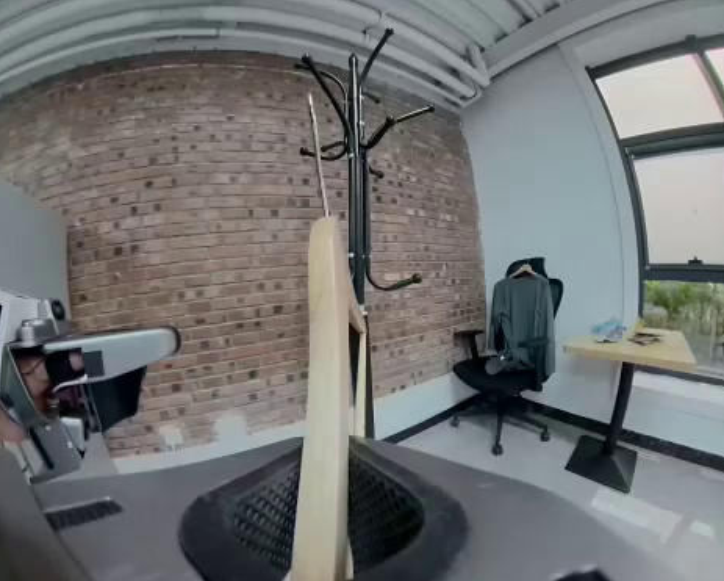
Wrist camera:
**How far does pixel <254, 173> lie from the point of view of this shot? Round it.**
It's roughly 1.0 m from the lens.

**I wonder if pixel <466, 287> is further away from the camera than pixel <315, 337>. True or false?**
true

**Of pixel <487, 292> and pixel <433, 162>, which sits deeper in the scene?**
My answer is pixel <487, 292>.

